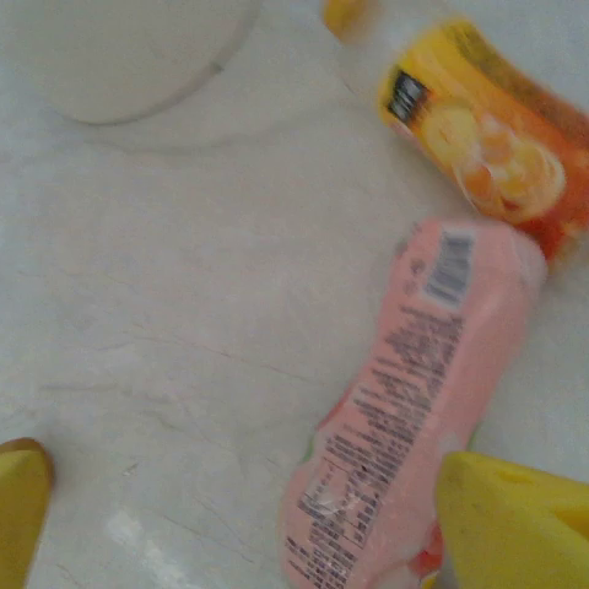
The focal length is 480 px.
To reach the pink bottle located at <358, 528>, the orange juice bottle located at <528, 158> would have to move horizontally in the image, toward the left.
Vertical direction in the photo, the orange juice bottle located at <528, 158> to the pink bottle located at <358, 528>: down.
